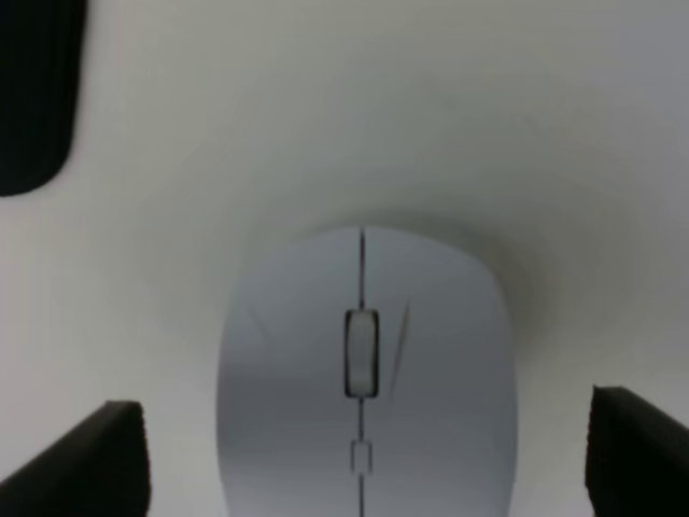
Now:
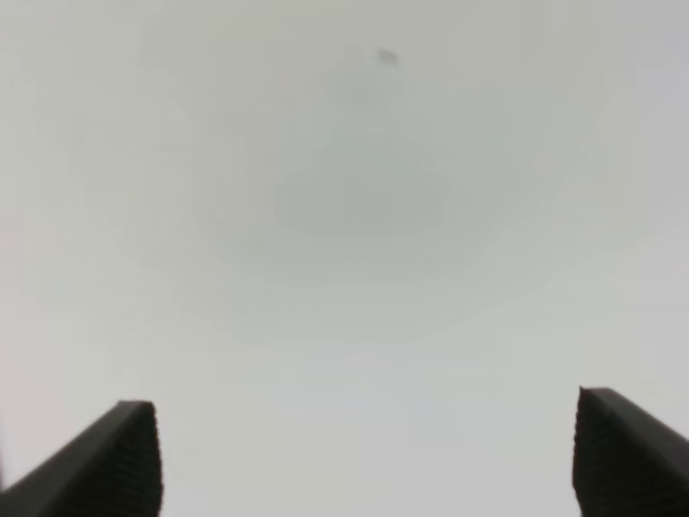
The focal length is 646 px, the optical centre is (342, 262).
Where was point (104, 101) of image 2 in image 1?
out of view
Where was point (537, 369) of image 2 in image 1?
out of view
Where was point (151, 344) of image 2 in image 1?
out of view
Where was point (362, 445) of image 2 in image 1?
out of view
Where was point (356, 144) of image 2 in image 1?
out of view
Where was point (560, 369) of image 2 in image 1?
out of view
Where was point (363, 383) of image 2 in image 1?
out of view
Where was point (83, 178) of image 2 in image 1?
out of view
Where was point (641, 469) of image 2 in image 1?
on the gripper
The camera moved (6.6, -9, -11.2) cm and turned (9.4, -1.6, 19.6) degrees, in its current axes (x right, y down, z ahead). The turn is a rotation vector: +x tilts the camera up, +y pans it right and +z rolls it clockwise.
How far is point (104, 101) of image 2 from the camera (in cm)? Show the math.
Match in image 1: out of view, so can't triangulate
Depth ≈ 21.6 cm
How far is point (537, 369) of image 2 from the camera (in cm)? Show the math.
Match in image 1: out of view, so can't triangulate
Depth ≈ 23.7 cm
